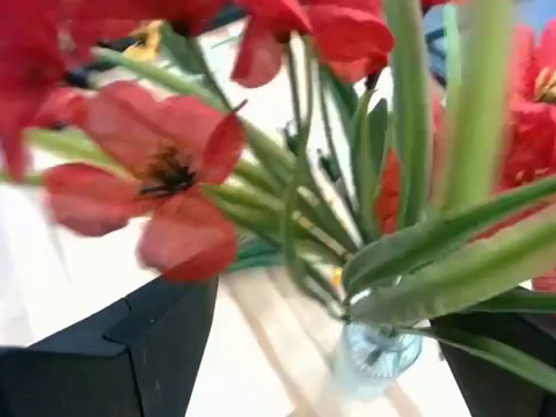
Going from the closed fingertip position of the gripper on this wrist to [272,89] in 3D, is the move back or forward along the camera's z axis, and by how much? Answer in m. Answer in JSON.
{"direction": "forward", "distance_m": 0.448}

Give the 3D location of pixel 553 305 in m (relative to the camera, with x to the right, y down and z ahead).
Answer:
(0.051, 0.018, 0.068)

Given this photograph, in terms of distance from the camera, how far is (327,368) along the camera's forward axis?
339mm

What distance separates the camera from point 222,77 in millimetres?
579

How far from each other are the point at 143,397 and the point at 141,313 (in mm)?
14

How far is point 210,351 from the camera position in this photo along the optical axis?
35.6cm

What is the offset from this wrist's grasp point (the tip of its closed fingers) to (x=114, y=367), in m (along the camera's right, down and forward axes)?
(-0.038, 0.005, -0.054)

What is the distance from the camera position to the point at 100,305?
390 millimetres

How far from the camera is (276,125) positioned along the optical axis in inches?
20.23

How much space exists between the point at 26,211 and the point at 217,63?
342 mm

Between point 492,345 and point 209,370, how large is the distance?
1.039 feet

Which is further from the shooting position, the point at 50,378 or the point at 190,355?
the point at 190,355

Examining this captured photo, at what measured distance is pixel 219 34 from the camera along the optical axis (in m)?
0.65

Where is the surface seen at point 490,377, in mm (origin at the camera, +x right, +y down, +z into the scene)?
(44, 35, 75)

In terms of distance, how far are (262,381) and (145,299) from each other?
0.30 m

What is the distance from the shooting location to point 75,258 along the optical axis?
0.42 metres

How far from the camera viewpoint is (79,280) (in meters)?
0.41

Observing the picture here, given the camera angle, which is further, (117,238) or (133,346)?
(117,238)

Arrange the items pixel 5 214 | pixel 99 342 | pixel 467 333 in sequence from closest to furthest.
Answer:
pixel 99 342, pixel 467 333, pixel 5 214

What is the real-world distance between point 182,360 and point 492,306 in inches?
2.54

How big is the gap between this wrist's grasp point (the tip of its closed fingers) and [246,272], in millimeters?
298

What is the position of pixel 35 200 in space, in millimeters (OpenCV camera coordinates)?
(-299, -9, 472)

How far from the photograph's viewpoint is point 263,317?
37.0 centimetres

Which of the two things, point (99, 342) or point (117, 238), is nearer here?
point (99, 342)

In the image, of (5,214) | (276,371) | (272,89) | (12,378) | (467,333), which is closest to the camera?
(12,378)

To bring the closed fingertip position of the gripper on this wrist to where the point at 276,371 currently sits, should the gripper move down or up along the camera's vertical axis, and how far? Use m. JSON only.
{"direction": "down", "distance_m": 0.130}

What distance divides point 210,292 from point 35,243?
1.399 ft
